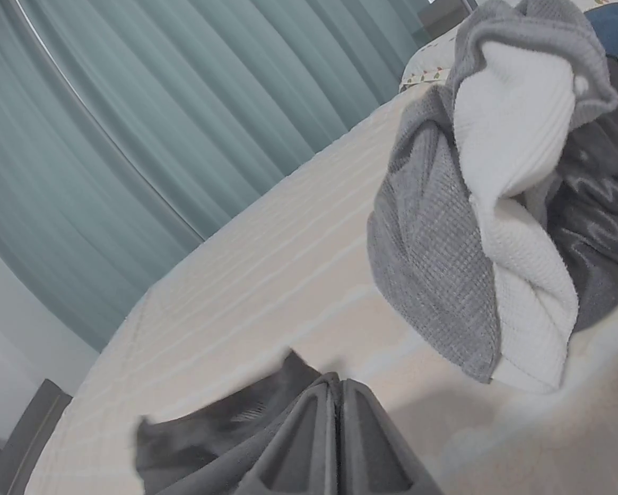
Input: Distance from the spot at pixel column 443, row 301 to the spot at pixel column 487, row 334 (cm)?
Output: approximately 2.6 cm
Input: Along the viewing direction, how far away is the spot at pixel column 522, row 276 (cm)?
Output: approximately 9.5 cm
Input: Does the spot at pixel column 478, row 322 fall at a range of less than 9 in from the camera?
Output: yes
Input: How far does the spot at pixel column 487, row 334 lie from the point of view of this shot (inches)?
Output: approximately 4.1 in
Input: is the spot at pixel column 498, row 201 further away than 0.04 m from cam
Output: yes
